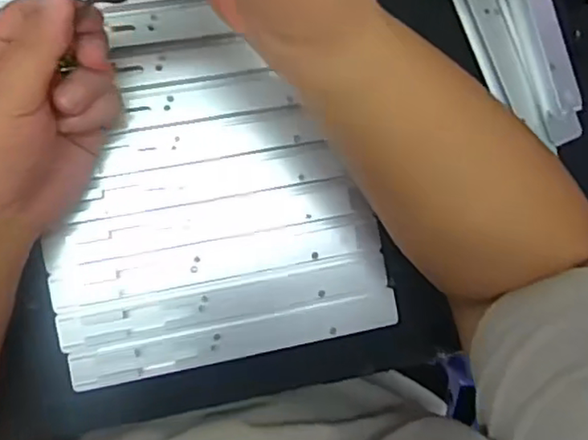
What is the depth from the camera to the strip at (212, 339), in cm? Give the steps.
Edge pixels: (71, 374), (396, 304)
Physical size parallel to the image plane ≈ 21.8 cm
Size in the image = √((396 − 71)² + (374 − 304)²) = 332 px
Focal length ≈ 620 px
Distance from the camera = focal length × physical size / size in the image = 620 × 21.8 / 332 = 40.7 cm
